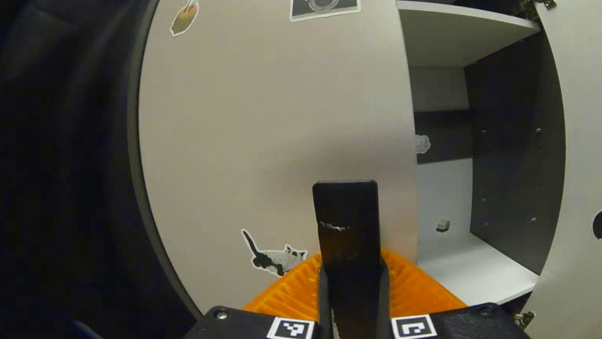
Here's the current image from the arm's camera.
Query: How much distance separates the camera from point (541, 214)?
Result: Its depth is about 0.230 m.
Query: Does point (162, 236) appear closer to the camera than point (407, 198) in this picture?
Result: No.
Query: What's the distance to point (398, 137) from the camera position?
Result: Looks like 0.157 m.
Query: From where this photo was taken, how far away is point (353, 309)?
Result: Roughly 0.119 m from the viewpoint.
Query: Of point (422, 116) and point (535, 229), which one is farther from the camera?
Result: The more distant is point (422, 116).
